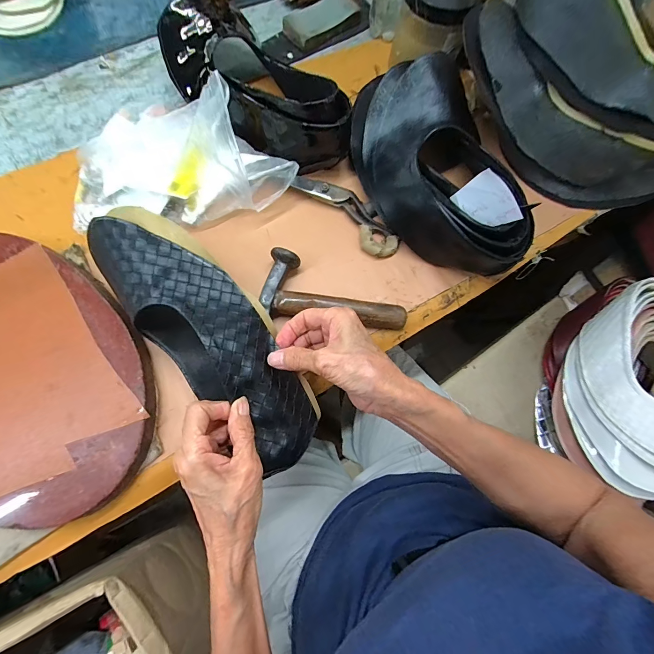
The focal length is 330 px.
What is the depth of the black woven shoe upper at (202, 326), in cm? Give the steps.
Opposite edges: (105, 214), (307, 448)
Actual size ≈ 27.5 cm
Size in the image = √((307 - 105)² + (448 - 214)²) = 309 px
Depth = focal length · actual size / size in the image = 330 · 27.5 / 309 = 29.4 cm
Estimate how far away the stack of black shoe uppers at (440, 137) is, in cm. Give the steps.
Opposite edges: (393, 65), (501, 273)
Actual size ≈ 24.9 cm
Size in the image = √((501 - 393)² + (273 - 65)²) = 234 px
Depth = focal length · actual size / size in the image = 330 · 24.9 / 234 = 35.1 cm
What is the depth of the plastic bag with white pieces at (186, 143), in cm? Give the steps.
Opposite edges: (79, 234), (266, 154)
Actual size ≈ 21.4 cm
Size in the image = √((266 - 79)² + (234 - 154)²) = 203 px
Depth = focal length · actual size / size in the image = 330 · 21.4 / 203 = 34.8 cm
